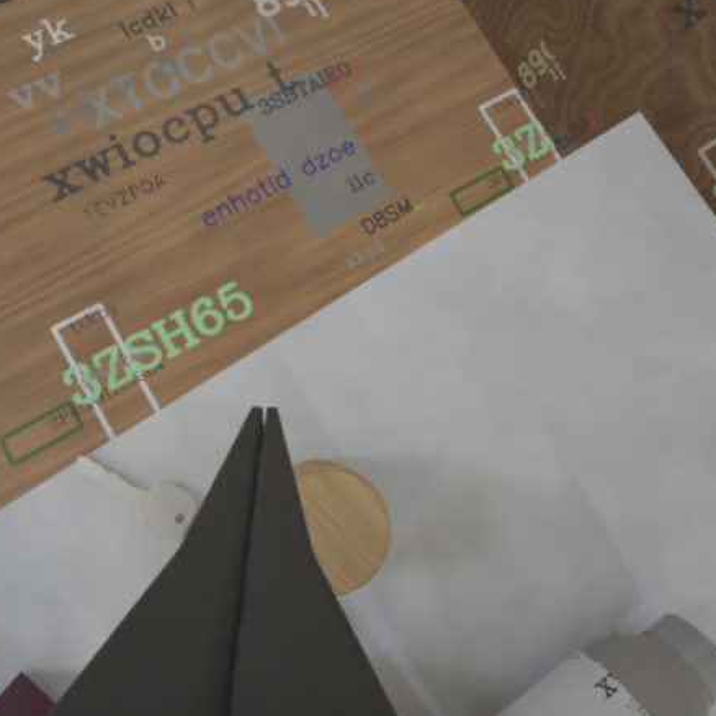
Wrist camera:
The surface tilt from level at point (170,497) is 0°.
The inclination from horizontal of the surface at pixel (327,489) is 0°.
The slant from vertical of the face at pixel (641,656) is 23°.
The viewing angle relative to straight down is 13°.
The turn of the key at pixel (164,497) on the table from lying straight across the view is 30°.
